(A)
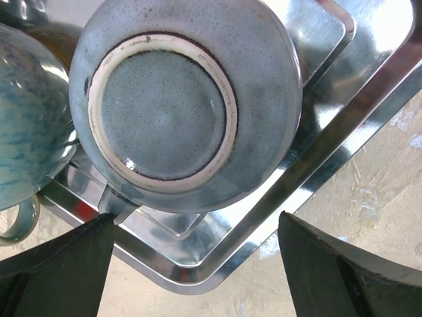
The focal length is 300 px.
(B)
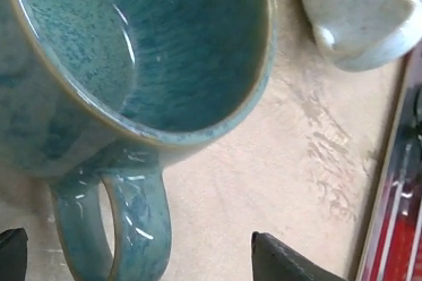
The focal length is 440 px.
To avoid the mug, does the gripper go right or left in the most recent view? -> right
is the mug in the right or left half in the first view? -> left
